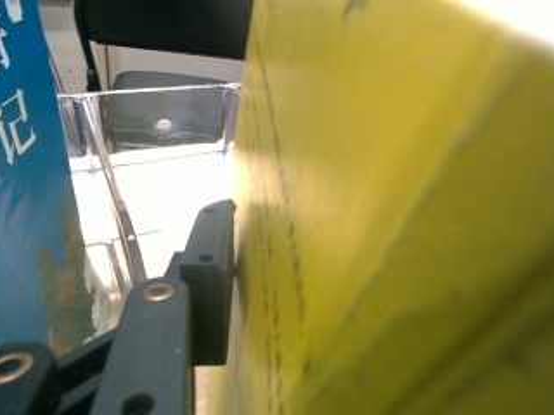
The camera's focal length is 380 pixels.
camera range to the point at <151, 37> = 84.1cm
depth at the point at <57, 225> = 17.7cm
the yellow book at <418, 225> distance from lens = 4.3cm
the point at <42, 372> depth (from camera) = 5.9cm
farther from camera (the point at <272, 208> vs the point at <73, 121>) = The point at <73, 121>
